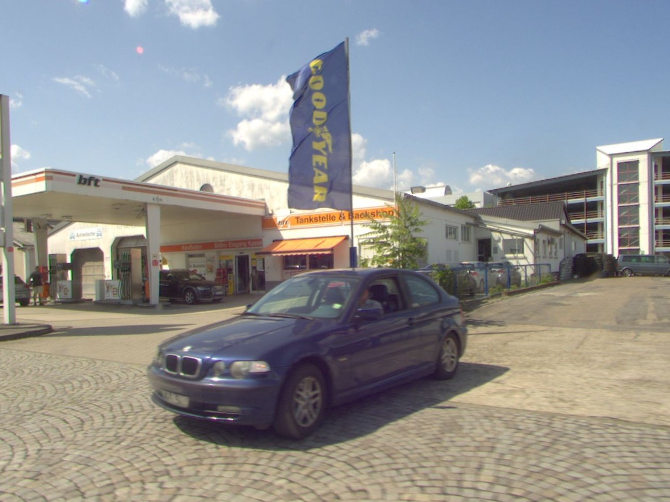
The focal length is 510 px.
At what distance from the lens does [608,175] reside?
229 feet

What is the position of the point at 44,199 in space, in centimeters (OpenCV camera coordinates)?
(-1161, -196, 2012)

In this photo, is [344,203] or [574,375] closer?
[574,375]

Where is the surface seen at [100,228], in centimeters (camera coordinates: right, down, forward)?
(-1642, -149, 3536)

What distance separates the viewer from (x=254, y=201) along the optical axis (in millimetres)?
27040

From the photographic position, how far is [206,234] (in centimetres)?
3009

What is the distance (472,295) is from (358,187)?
870 centimetres

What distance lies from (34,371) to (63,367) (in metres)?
0.38

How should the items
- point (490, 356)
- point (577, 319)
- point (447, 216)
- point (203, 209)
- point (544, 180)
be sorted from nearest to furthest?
point (490, 356), point (577, 319), point (203, 209), point (447, 216), point (544, 180)

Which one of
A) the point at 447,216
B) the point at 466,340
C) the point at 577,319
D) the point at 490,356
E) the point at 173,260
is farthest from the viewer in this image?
the point at 173,260

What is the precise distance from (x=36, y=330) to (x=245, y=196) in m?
17.4

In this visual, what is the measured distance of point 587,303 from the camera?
55.6 ft

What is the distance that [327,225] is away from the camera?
25.7 m

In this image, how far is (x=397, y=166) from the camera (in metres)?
23.7

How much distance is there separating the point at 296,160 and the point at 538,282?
2159 cm

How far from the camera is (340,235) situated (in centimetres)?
2545

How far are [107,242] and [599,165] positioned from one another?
64.8 m

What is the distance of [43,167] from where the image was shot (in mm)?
17611

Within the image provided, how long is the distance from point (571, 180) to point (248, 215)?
204 ft

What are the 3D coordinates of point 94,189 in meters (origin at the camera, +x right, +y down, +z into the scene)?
(-9.04, -2.20, 18.98)

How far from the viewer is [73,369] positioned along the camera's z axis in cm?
729

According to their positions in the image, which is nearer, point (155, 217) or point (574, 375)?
point (574, 375)

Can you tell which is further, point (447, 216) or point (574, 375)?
point (447, 216)
